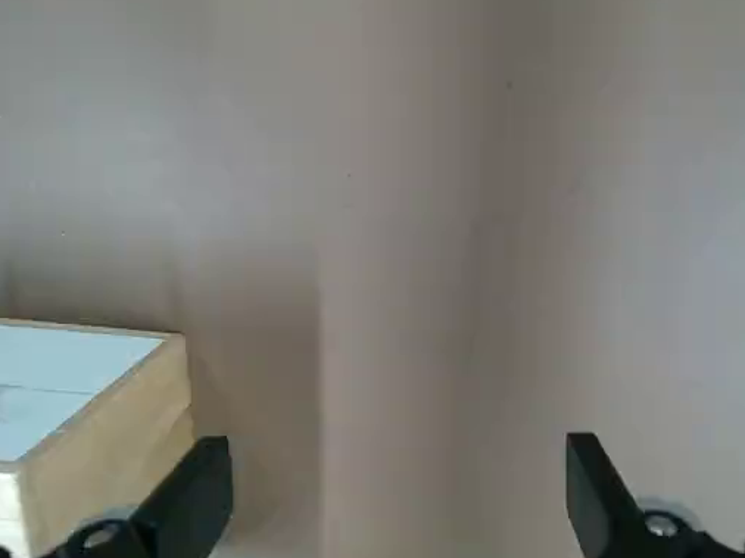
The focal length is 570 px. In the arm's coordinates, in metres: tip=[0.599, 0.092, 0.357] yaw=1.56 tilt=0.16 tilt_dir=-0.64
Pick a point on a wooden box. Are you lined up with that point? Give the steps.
Wooden box: pixel (84, 426)
Spot straight below the gripper: (463, 204)
Error right in the picture ≈ -0.267 m
Error up in the picture ≈ -0.137 m
Picture right, in the arm's axes = (cos(yaw), sin(yaw)) = (cos(1.56), sin(1.56)) = (0.011, 1.000)
Picture up, in the arm's axes = (-sin(yaw), cos(yaw)) = (-1.000, 0.011)
Move = error right × picture right + error up × picture up = -0.267 × (0.011, 1.000) + (-0.137) × (-1.000, 0.011) = (0.134, -0.269) m
Goal = tip + move = (0.599, 0.092) + (0.134, -0.269) = (0.733, -0.177) m
Length of the move = √(0.134² + (-0.269)²) = 0.301 m
Lined up (within 0.02 m)? 0.301 ≥ 0.02, so no
